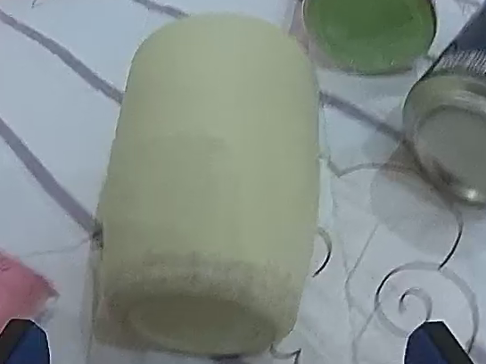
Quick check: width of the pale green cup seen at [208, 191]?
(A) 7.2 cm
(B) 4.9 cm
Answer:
A
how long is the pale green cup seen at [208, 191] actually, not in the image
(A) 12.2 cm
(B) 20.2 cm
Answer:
A
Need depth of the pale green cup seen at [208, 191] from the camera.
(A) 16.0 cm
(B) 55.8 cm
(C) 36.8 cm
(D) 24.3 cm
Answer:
A
